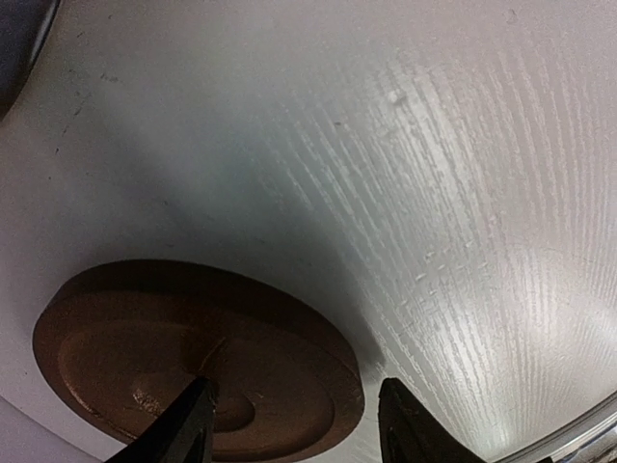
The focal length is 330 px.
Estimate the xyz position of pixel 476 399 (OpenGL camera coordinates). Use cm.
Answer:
(7.8, -7.6, -11.6)

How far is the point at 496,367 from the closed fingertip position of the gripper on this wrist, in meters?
0.076

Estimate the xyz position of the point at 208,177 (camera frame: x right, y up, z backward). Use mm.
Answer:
(-17, 9, -61)

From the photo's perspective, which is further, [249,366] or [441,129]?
[249,366]

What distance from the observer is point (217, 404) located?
91mm

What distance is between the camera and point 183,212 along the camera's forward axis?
0.065 metres

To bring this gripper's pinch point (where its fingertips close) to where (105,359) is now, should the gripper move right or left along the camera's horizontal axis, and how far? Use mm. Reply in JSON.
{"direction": "left", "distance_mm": 55}

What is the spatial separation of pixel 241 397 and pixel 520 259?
0.292 ft

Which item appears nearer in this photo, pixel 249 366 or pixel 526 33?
pixel 526 33

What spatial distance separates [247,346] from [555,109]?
3.56 inches

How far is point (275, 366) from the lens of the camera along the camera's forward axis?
78 mm

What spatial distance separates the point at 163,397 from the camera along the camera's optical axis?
89 millimetres

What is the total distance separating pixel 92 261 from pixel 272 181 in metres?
0.050

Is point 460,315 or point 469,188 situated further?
point 460,315

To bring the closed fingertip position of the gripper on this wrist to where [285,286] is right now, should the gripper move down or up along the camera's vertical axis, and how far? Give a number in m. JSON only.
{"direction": "up", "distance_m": 0.039}

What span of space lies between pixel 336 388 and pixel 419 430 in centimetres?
2.7

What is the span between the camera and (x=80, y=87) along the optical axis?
5.0 cm

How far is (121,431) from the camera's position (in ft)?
0.340

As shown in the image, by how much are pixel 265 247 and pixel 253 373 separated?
36 mm

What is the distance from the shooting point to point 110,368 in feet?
0.265

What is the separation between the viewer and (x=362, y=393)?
3.38 inches

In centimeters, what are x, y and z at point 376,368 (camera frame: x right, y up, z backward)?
(2.4, -4.5, -9.5)

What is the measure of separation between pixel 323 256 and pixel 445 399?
3.66 inches

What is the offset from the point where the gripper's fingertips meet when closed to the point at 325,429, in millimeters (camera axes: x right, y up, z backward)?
(9, -17, -6)

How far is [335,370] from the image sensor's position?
0.079 m
